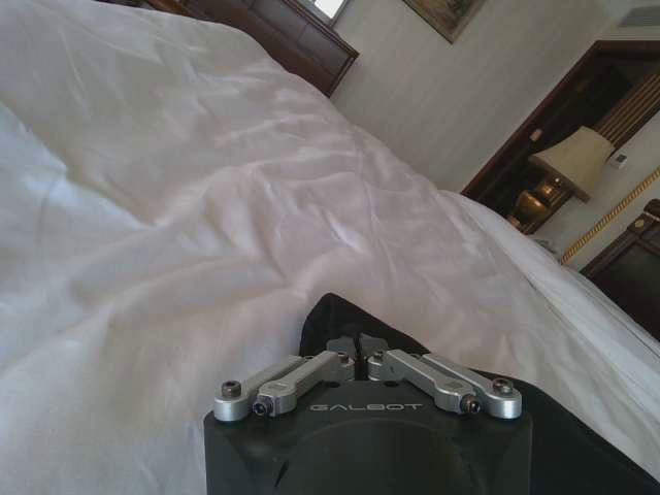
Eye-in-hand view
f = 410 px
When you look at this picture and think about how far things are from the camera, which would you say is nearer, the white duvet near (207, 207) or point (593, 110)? That's the white duvet near (207, 207).
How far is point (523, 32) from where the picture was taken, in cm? I'd say 320.2 cm.
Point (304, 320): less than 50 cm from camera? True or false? True
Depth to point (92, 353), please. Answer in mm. The depth is 168 mm.
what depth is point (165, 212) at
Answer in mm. It's roughly 277 mm from the lens.
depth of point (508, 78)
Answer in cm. Estimated at 336.2 cm.
